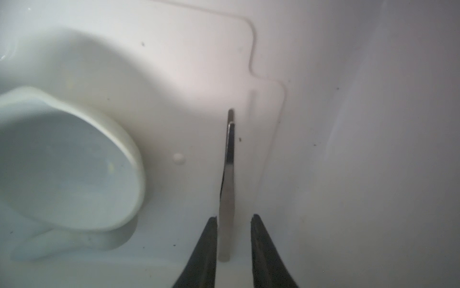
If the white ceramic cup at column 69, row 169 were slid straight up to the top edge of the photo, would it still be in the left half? Yes.
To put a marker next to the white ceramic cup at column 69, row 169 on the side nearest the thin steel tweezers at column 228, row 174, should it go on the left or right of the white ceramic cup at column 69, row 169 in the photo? Right.
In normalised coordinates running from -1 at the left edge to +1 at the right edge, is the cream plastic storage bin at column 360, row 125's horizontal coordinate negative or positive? Positive.
